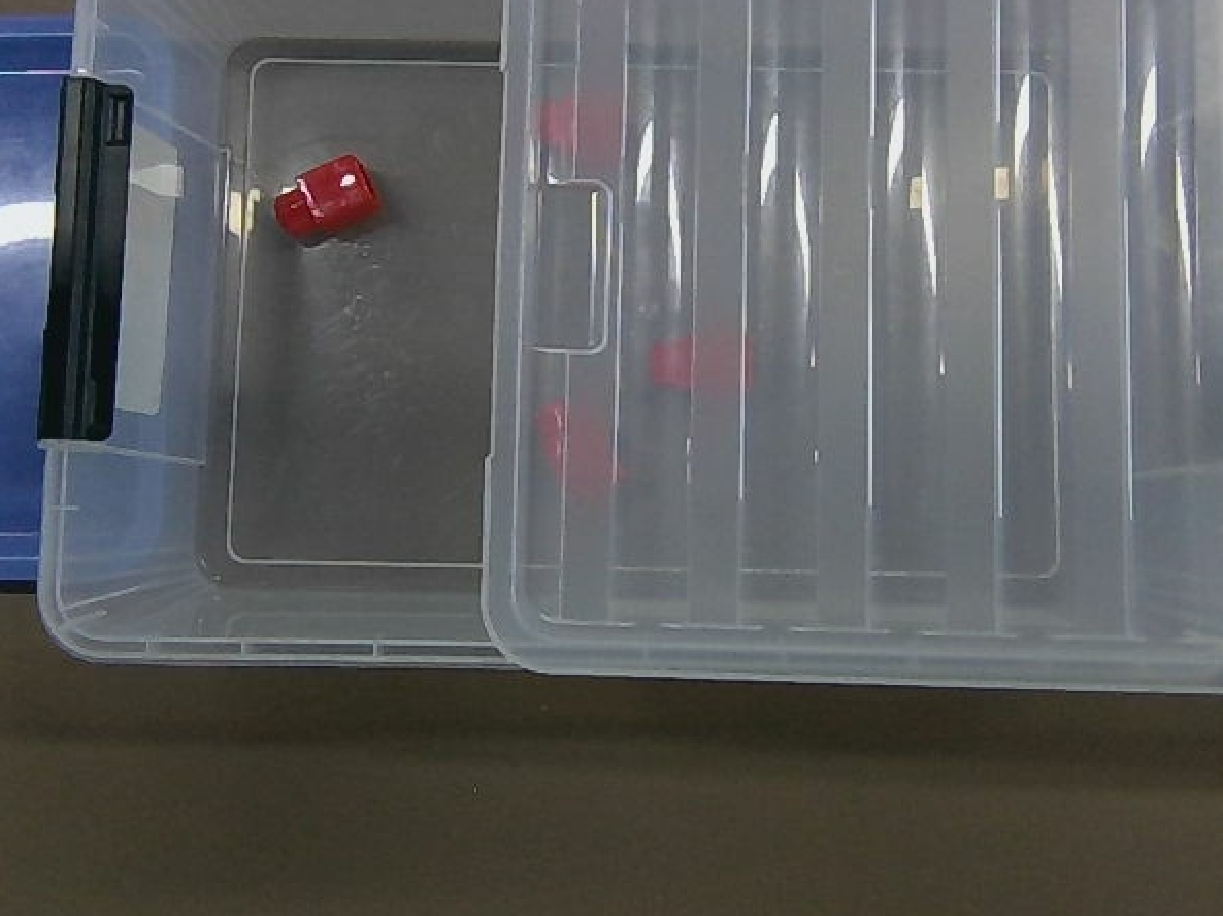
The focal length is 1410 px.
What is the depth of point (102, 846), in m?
0.817
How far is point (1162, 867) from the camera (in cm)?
81.9
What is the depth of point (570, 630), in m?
0.673
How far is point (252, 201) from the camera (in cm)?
86.4
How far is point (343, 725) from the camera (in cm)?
83.5
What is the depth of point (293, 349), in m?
0.852
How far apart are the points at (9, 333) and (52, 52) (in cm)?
17.0
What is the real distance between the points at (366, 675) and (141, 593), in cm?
13.9
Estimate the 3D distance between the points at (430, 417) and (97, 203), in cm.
23.9
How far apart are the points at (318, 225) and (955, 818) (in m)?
0.508
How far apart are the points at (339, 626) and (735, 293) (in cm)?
33.6
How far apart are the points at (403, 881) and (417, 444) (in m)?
0.253
